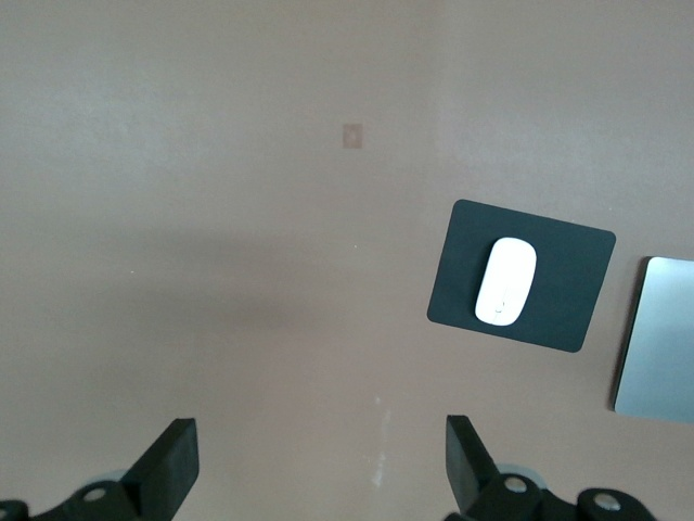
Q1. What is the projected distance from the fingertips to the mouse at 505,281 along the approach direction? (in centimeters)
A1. 35.4 centimeters.

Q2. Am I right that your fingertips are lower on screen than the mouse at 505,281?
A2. Yes.

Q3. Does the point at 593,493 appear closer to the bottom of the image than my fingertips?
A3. Yes.

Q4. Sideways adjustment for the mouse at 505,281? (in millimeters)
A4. Right 201 millimeters.

